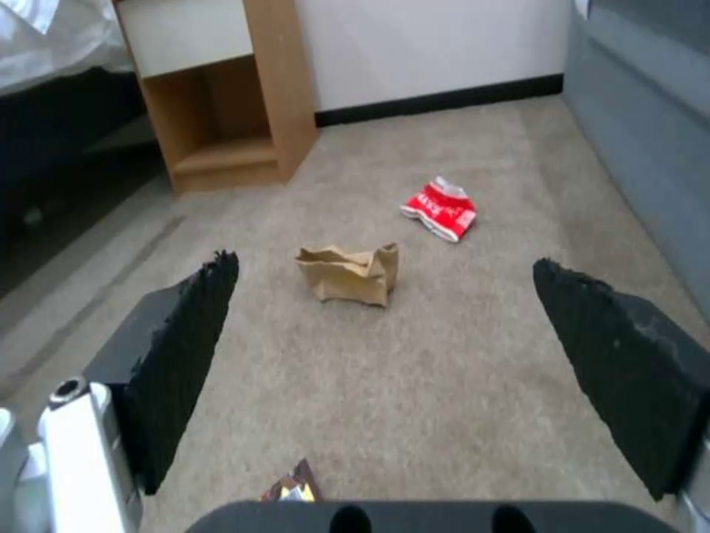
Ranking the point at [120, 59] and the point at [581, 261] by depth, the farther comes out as the point at [120, 59].
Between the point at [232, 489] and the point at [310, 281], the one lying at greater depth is the point at [310, 281].
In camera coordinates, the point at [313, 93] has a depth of one hundred thirty-five centimetres.
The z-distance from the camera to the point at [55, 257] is one hundred one centimetres.
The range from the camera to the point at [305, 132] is one hundred twenty-one centimetres.
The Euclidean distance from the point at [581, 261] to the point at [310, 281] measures forty-six centimetres.
